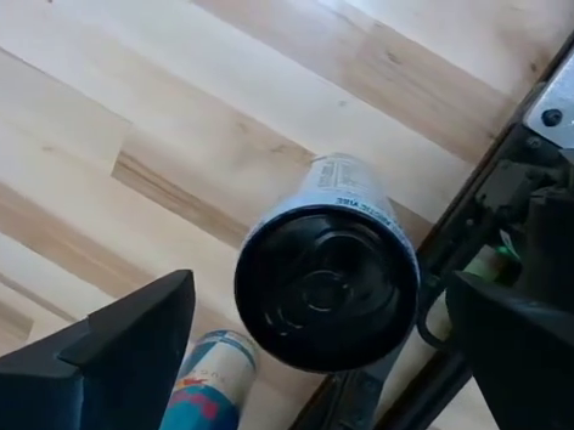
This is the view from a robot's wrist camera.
Input: Does the can at pixel <328, 267> fit in 10 cm of space side to side?
Output: yes
